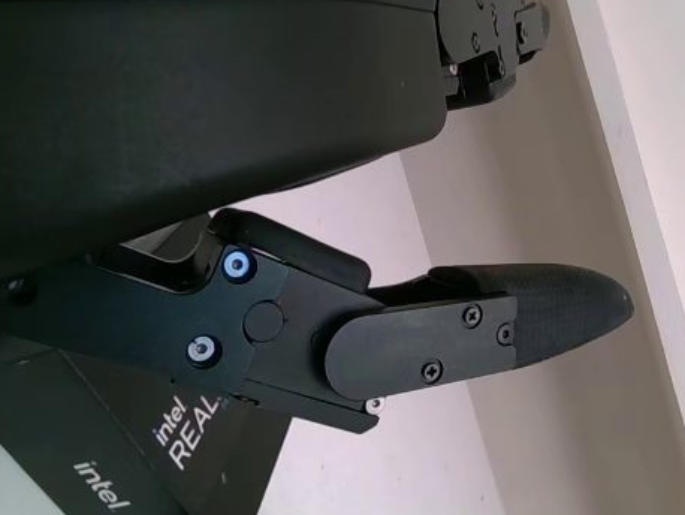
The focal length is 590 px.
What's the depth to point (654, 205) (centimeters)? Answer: 50.4
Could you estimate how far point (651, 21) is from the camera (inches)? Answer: 19.0
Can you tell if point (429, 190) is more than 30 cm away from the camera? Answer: Yes
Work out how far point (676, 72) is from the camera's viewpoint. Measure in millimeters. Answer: 484
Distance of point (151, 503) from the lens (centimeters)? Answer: 16.6
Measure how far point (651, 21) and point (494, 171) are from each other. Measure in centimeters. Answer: 18.4
